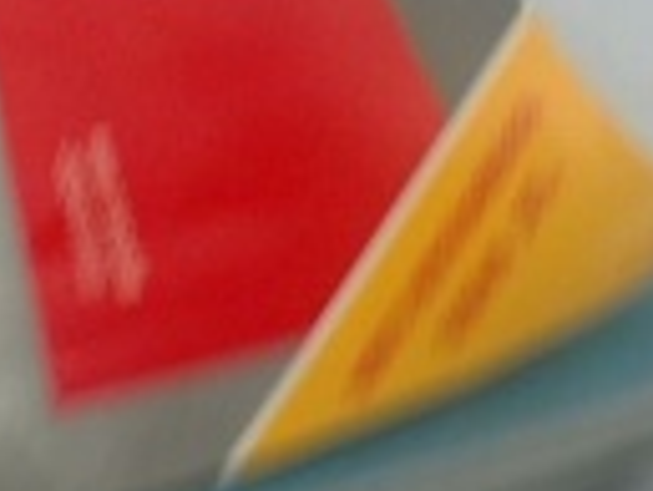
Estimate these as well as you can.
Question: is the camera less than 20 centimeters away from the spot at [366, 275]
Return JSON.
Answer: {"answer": true}

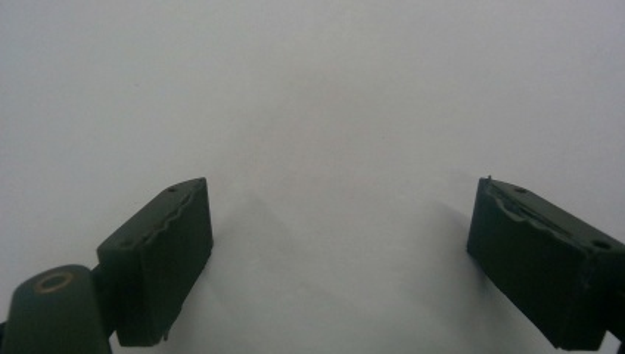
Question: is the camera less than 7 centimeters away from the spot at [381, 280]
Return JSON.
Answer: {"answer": false}

